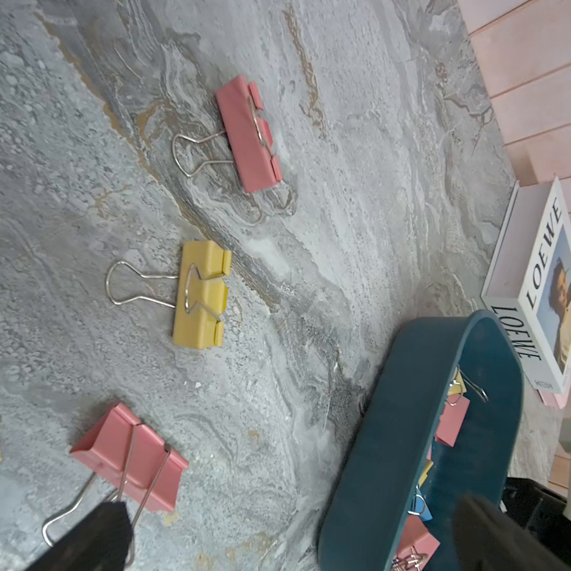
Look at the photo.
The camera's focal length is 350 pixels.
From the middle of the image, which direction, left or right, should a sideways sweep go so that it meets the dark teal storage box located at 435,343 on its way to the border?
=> right
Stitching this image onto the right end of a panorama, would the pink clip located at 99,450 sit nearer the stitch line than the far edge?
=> yes
